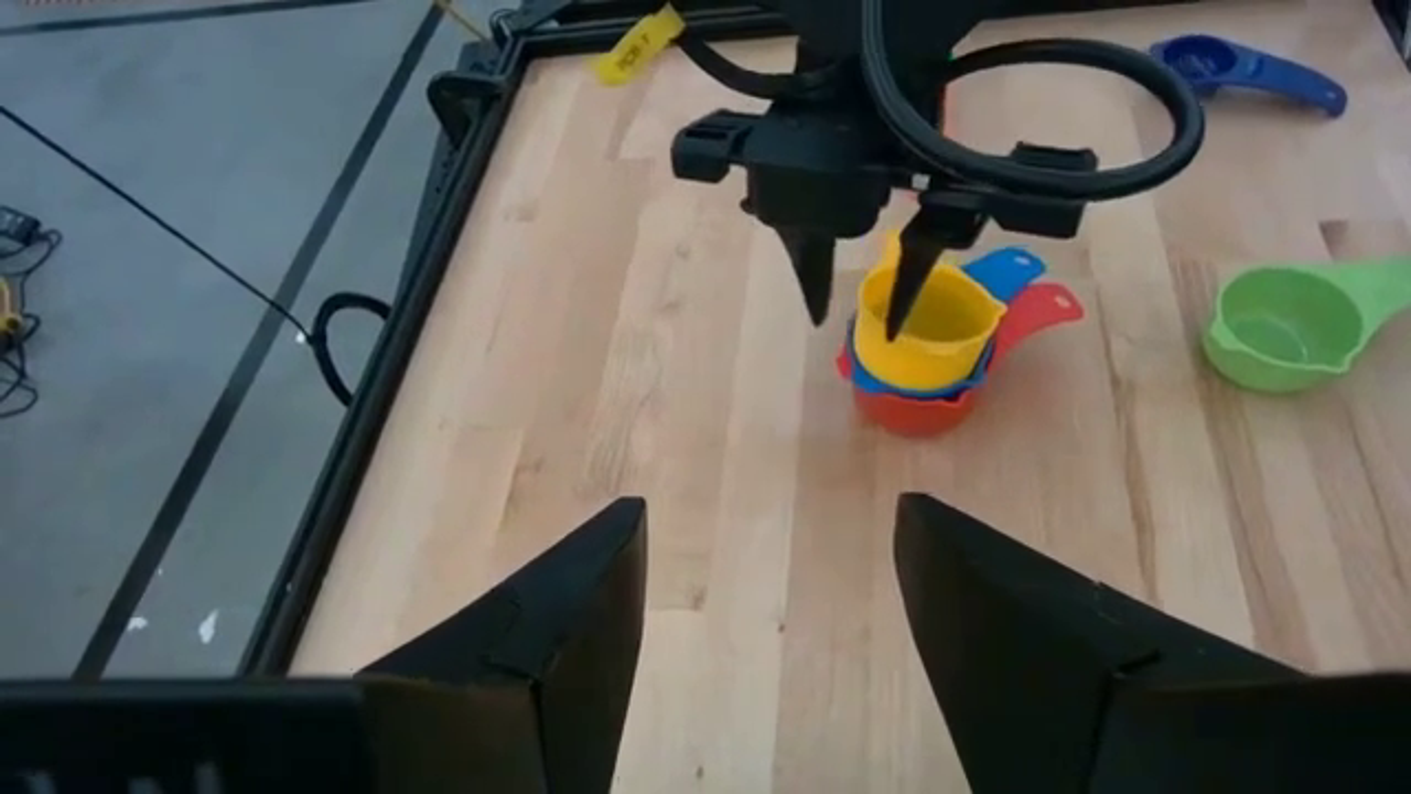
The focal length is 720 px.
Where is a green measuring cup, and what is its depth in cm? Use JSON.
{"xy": [1301, 312], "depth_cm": 41.5}
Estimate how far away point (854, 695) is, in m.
0.37
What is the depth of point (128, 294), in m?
2.12
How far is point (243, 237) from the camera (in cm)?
212.7
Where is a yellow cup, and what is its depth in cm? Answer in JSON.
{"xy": [918, 362], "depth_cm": 39.0}
